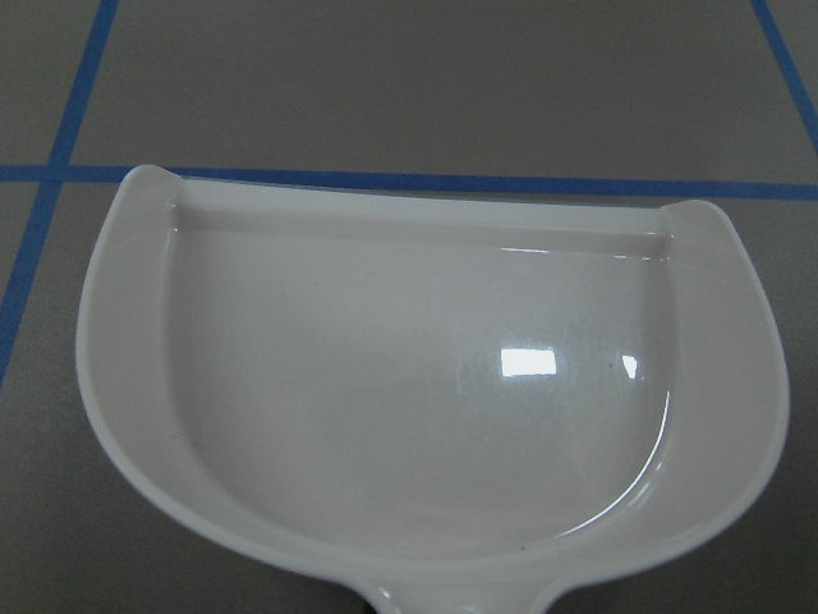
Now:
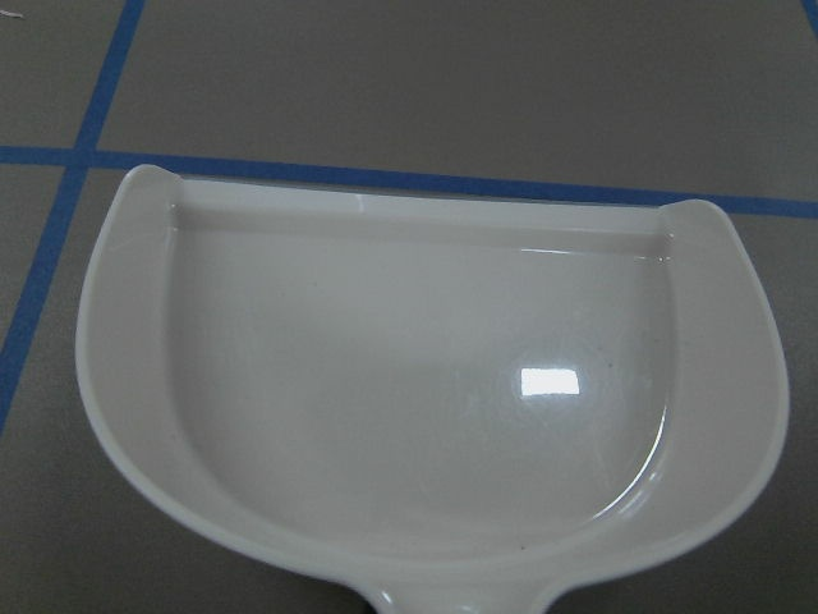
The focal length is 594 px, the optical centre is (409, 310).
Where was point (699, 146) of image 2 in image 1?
[650, 135]
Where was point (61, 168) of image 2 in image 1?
[35, 183]
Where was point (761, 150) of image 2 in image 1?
[709, 136]
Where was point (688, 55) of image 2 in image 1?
[637, 49]
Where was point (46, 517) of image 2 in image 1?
[32, 516]
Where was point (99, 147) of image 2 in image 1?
[72, 162]
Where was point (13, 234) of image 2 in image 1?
out of view
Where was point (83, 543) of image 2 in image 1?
[69, 538]
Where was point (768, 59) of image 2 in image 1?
[715, 49]
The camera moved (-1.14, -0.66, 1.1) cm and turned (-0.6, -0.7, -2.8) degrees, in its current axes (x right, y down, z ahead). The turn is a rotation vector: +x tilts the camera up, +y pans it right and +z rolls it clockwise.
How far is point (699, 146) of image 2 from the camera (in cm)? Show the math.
Same point in image 1: (650, 135)
Lens distortion: small
Corrected for the turn = (650, 135) rotated by (0.6, 0.7, 2.8) degrees = (668, 140)
Disparity in x = 668 - 699 = -31 px
Pixels from centre = 668 - 409 = 259 px
Depth = (focal length × move right - pixels from centre × move ahead) / disparity = (594 × (-1.14) - 259 × 1.1) / (-31) = (-677.16 - 284.9) / (-31) = -962.06 / (-31) = 31.0 cm
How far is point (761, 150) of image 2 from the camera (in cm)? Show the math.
Same point in image 1: (709, 136)
Lens distortion: small
Corrected for the turn = (709, 136) rotated by (0.6, 0.7, 2.8) degrees = (727, 143)
Disparity in x = 727 - 761 = -34 px
Pixels from centre = 727 - 409 = 318 px
Depth = (focal length × move right - pixels from centre × move ahead) / disparity = (594 × (-1.14) - 318 × 1.1) / (-34) = (-677.16 - 349.8) / (-34) = -1026.96 / (-34) = 30.2 cm
